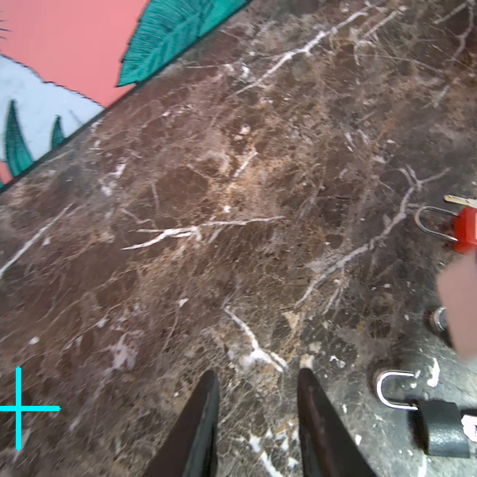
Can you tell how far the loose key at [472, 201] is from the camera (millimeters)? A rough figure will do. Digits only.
280

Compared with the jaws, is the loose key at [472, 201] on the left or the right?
right

